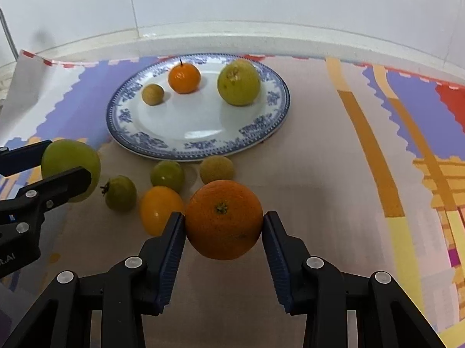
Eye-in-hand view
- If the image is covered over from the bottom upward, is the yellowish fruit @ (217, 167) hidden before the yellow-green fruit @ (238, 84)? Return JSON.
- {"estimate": "yes"}
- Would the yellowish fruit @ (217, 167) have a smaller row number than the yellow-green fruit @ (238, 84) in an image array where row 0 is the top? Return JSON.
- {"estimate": "no"}
